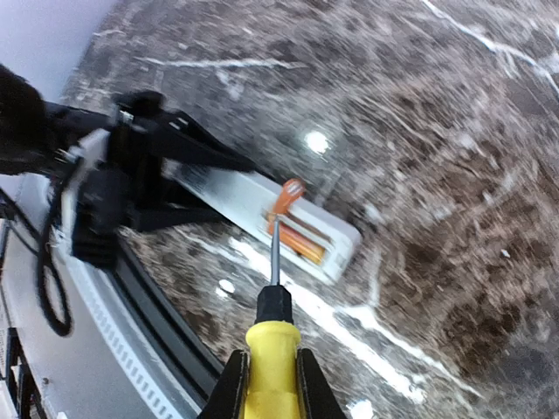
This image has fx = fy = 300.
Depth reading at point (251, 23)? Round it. About 26 centimeters.
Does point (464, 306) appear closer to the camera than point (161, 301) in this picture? Yep.
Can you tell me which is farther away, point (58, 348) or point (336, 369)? Point (58, 348).
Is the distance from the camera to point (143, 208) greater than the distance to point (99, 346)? Nope.
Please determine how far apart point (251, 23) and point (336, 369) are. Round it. About 32 centimeters.
